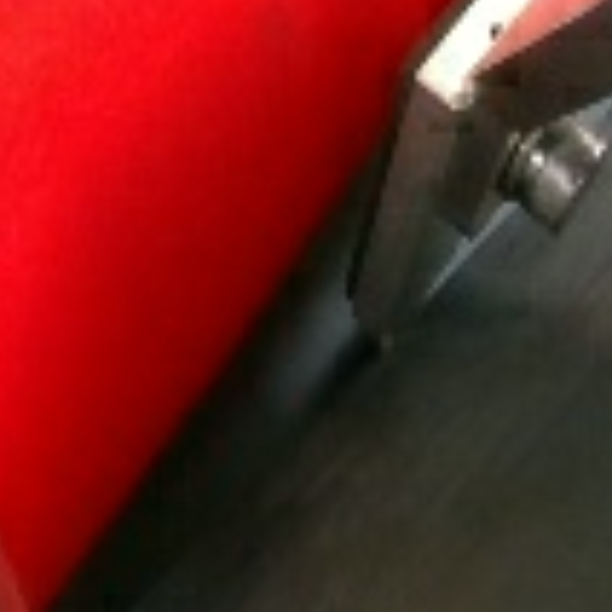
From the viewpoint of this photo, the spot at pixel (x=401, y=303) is 12.8 cm away.
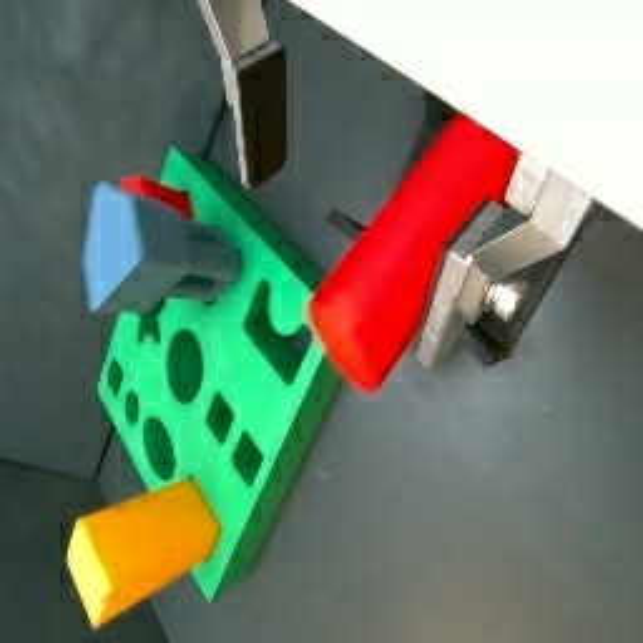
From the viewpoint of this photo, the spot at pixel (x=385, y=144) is 31.6 cm away.
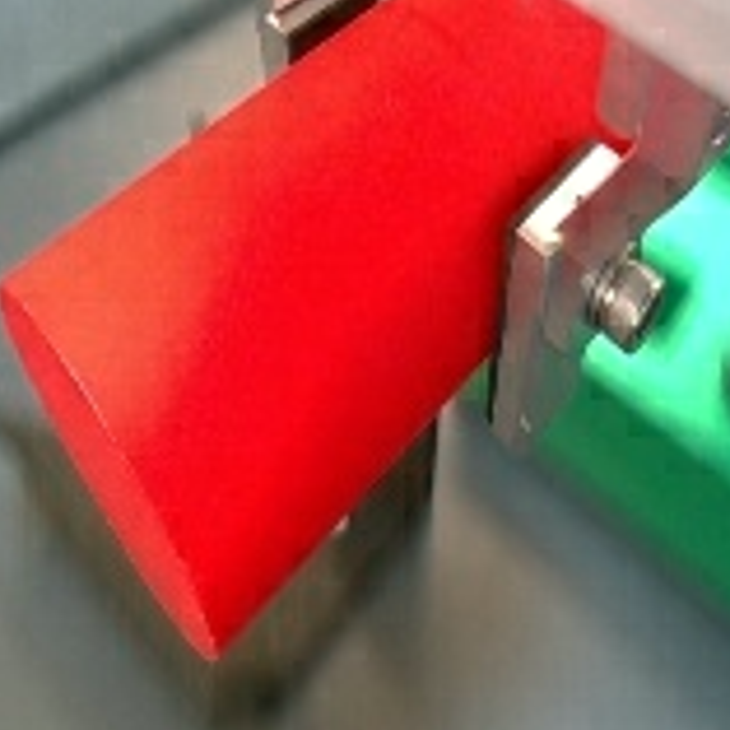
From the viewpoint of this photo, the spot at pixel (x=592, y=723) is 23.4 cm away.
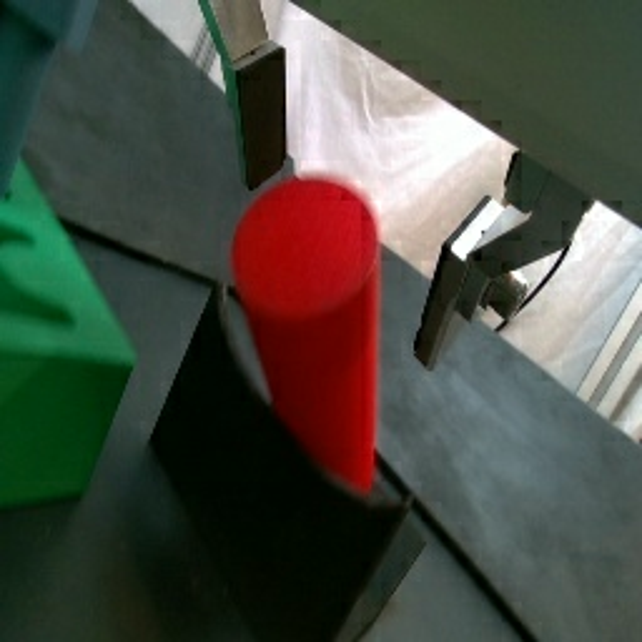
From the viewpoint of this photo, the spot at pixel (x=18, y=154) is 18.0 cm away.
